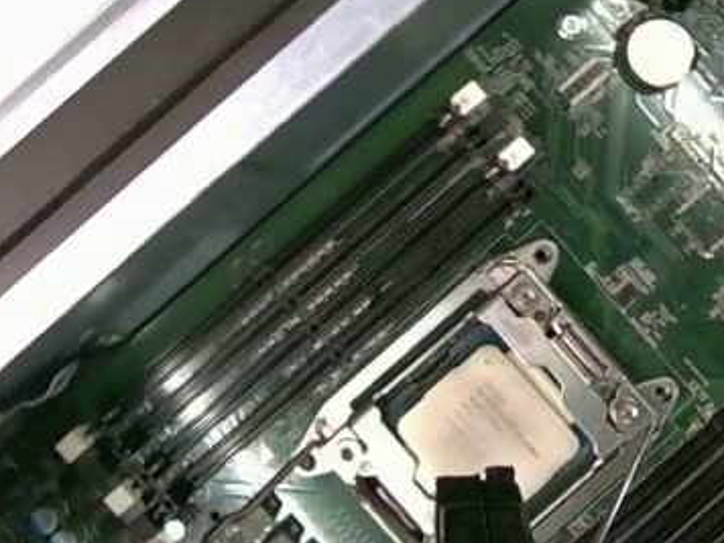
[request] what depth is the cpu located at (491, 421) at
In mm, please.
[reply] That's 238mm.
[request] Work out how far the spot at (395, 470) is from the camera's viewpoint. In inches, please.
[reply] Somewhere near 9.6in.
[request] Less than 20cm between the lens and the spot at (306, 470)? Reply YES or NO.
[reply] NO
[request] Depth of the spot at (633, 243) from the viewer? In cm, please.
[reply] About 23.9cm from the camera.
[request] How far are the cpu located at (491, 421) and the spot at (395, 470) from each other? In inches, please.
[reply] They're about 1.2in apart.
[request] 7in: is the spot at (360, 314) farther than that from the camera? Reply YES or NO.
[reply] YES
